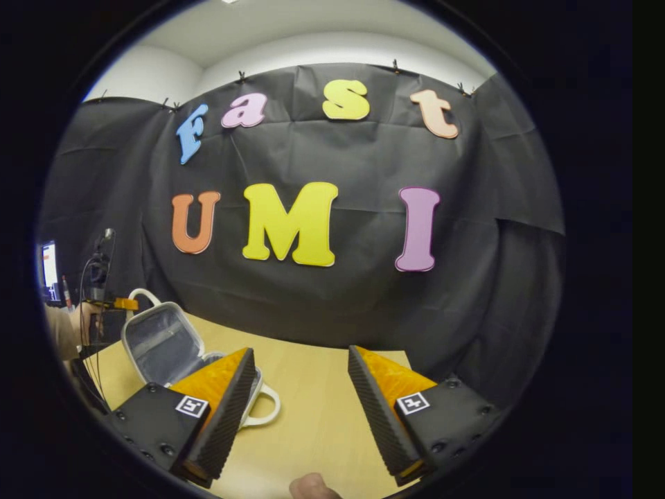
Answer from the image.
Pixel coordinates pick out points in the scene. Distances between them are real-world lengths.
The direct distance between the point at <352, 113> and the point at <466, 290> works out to 852 millimetres.
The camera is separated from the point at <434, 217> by 713 millimetres.
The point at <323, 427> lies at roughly 410 millimetres from the camera.
